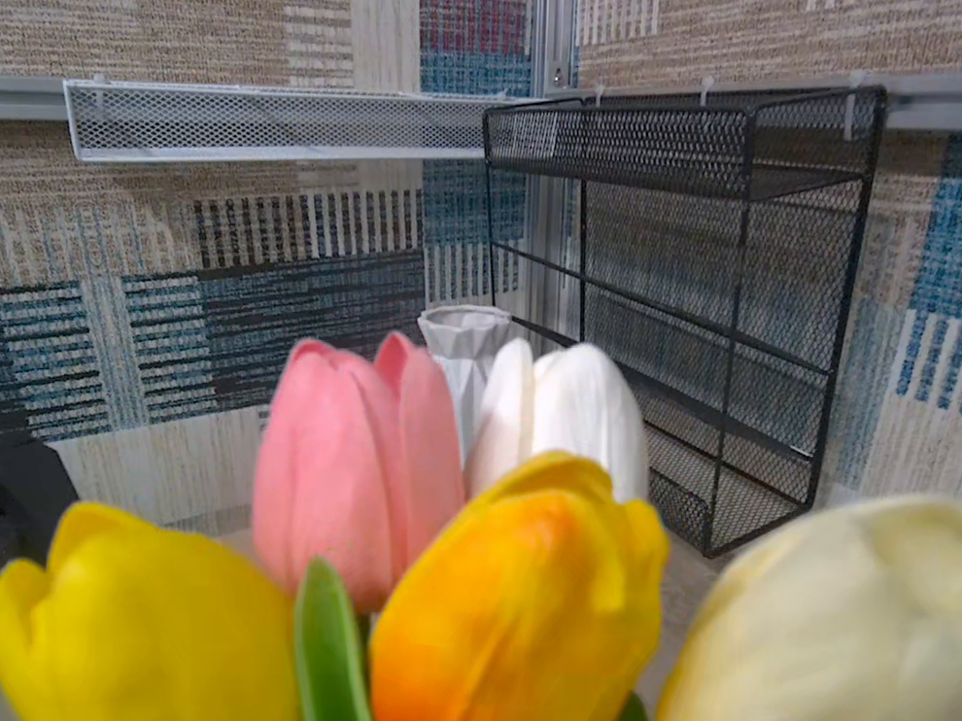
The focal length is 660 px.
### If the tall white tulip at (558,402) were shoved sideways into the pink tulip at (357,499), which side of the tall white tulip at (558,402) would take the hit, right or left, as the camera sees it?
left

### Which word wrongly describes where the tall white tulip at (558,402) is relative to the pink tulip at (357,499), left or right?
left

